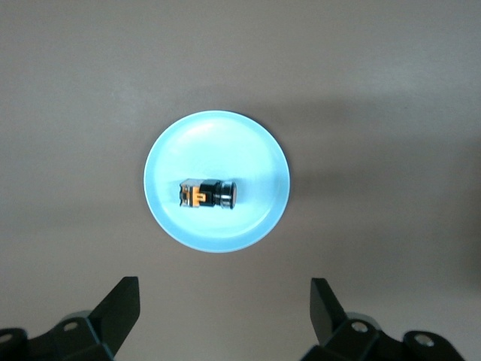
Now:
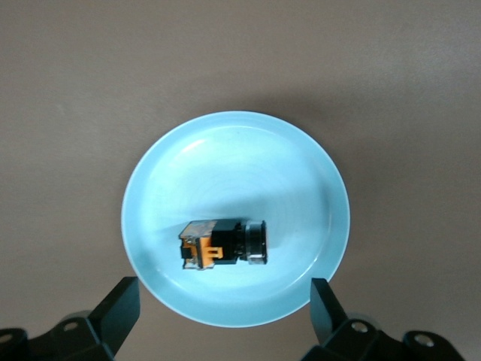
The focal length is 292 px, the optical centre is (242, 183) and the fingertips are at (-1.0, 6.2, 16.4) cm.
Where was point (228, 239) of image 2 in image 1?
[210, 190]
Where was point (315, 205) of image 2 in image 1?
[269, 180]
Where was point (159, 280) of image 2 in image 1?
[163, 214]
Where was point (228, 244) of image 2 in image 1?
[210, 192]
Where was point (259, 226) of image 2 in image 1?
[230, 184]
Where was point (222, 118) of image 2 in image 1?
[215, 114]
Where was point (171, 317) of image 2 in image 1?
[167, 242]
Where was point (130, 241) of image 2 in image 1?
[147, 186]
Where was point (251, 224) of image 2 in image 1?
[225, 183]
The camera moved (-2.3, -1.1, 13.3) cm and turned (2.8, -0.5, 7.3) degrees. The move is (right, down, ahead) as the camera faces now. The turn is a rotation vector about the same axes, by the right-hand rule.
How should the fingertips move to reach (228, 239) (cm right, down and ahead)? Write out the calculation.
In image 1: (210, 190)
Lens distortion: small
Corrected for the turn = (210, 190) rotated by (-2.8, 0.5, -7.3) degrees = (215, 208)
Parallax in y = 208 - 239 = -31 px
Pixels from centre = 208 - 183 = 25 px
Depth = (focal length * move down - pixels from centre * move ahead) / parallax = (292 * (-1.1) - 25 * 13.3) / (-31) = (-321.2 - 332.5) / (-31) = -653.7 / (-31) = 21.1 cm
Right of the camera = (x - centre x) * depth / focal length = (228 - 242) * 21.1 / 292 = -1.0 cm
Down from the camera = (y - centre y) * depth / focal length = (239 - 183) * 21.1 / 292 = 4.0 cm
From the fingertips = (right, down, depth) - fingertips = (-1.0, 4.0, 21.1) - (-1.0, 6.2, 16.4) = (0.0, -2.2, 4.7) cm
Between the fingers? no
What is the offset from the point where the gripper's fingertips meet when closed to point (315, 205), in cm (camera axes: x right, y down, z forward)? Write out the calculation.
In image 1: (269, 180)
Lens distortion: small
Corrected for the turn = (269, 180) rotated by (-2.8, 0.5, -7.3) degrees = (272, 191)
Parallax in x = 272 - 315 = -43 px
Pixels from centre = 272 - 242 = 30 px
Depth = (focal length * move right - pixels from centre * move ahead) / parallax = (292 * (-2.3) - 30 * 13.3) / (-43) = (-671.6 - 399) / (-43) = -1070.6 / (-43) = 24.9 cm
Right of the camera = (x - centre x) * depth / focal length = (315 - 242) * 24.9 / 292 = 6.2 cm
Down from the camera = (y - centre y) * depth / focal length = (205 - 183) * 24.9 / 292 = 1.9 cm
From the fingertips = (right, down, depth) - fingertips = (6.2, 1.9, 24.9) - (-1.0, 6.2, 16.4) = (7.2, -4.3, 8.5) cm
Between the fingers? no
